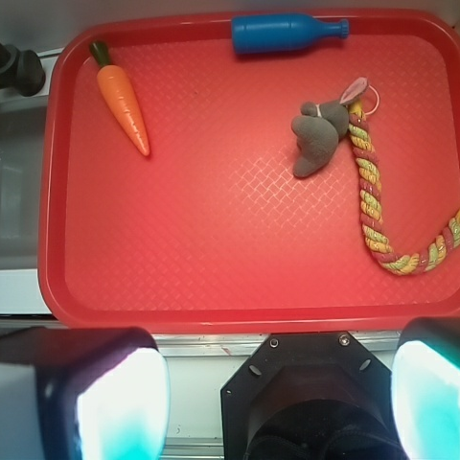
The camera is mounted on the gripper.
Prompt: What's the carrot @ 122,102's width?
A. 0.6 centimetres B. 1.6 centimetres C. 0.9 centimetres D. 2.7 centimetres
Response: D

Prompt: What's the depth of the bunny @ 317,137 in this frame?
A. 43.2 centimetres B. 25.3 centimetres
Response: B

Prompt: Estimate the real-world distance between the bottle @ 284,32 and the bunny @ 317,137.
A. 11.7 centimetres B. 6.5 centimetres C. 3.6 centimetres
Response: A

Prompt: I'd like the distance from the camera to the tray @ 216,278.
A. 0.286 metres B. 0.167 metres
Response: A

